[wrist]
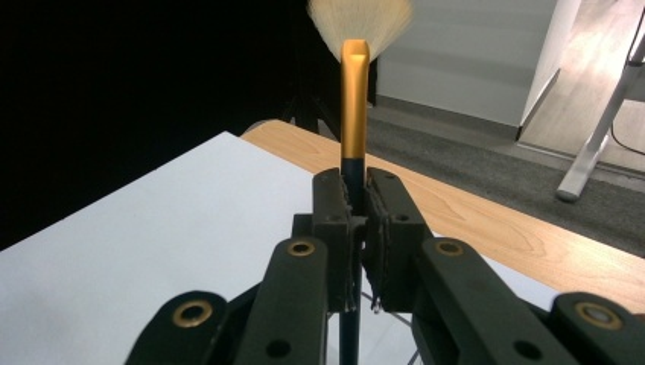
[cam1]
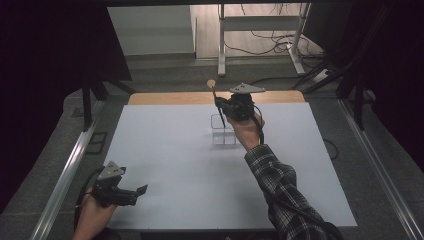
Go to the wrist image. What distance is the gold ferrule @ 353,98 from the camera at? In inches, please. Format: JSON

{"value_in": 3.6}

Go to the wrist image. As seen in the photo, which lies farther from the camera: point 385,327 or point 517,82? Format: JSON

{"value": "point 517,82"}

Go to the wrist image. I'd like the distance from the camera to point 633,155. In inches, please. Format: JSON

{"value_in": 54.9}

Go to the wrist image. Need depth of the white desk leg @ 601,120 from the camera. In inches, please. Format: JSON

{"value_in": 50.8}

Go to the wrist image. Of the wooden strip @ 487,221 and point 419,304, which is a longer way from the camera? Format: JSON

{"value": "wooden strip @ 487,221"}

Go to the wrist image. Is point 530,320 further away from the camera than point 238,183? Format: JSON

{"value": false}

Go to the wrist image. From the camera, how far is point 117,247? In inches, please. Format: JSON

{"value_in": 14.0}

